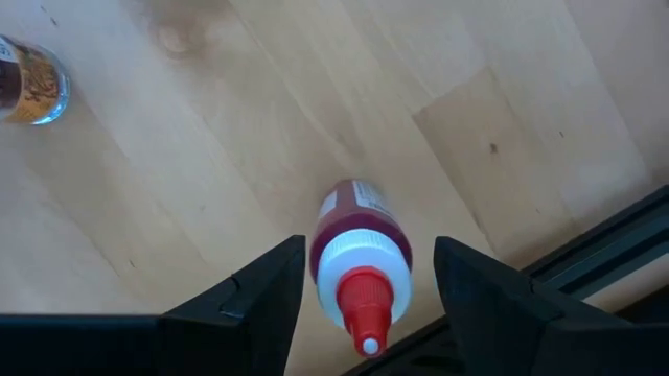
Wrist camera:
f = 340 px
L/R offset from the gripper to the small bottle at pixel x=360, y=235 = 0.4 centimetres to the left
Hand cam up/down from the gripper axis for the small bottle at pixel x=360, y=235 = Up
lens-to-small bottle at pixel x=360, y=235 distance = 9.7 centimetres
